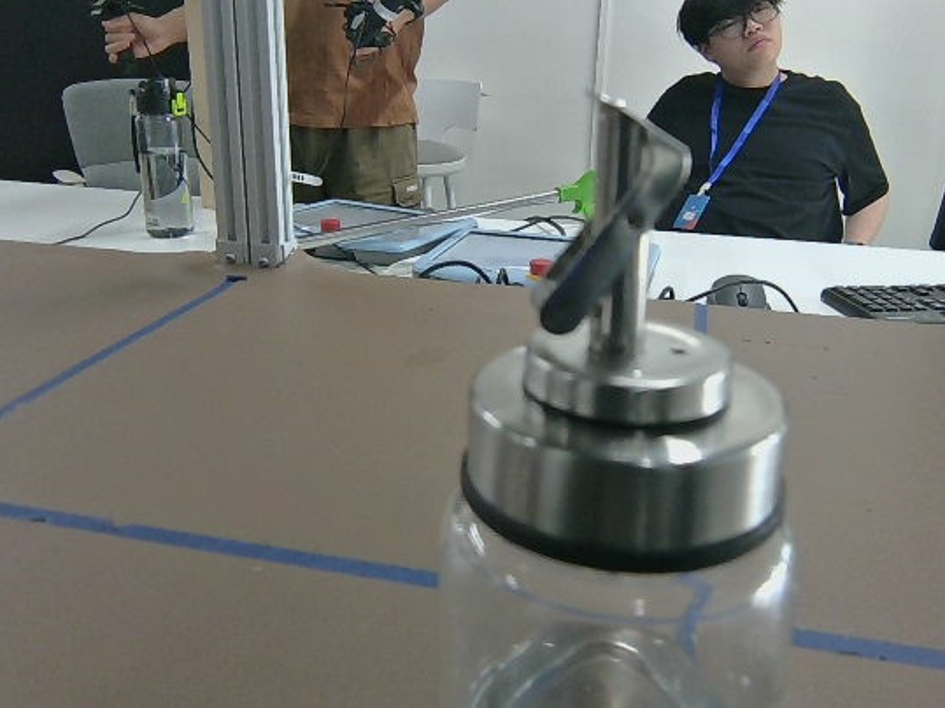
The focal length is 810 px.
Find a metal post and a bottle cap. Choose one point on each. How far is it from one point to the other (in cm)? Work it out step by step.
Metal post: pixel (242, 58), depth ~ 67.6 cm
Bottle cap: pixel (628, 430), depth ~ 11.6 cm
Difference in the image plane ~ 32.0 cm
Depth difference = 67.6 - 11.6 = 56.0 cm
Straight-line distance = sqrt(difference in the image plane**2 + depth difference**2) = sqrt(32.0**2 + 56.0**2) = 64.5 cm
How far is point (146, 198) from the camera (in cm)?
122.5
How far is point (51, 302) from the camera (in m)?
0.647
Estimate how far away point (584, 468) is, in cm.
11.1
